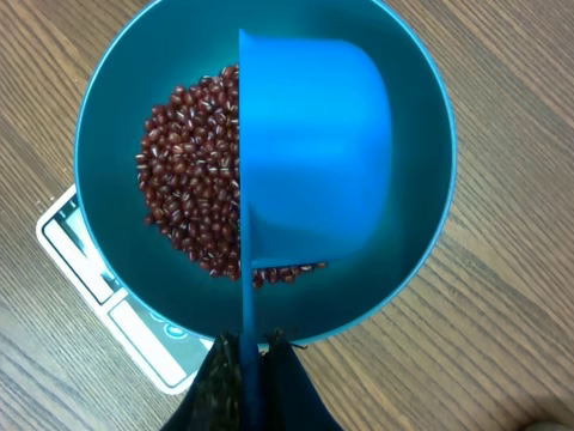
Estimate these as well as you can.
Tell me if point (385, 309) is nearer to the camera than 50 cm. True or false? true
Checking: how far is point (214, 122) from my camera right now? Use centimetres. approximately 21.5 cm
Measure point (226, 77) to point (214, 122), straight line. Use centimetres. approximately 2.8 cm
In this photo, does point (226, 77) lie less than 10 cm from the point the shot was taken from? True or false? false
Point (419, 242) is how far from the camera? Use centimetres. approximately 17.4 cm
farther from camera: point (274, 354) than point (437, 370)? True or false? false
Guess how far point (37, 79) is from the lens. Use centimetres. approximately 27.1 cm
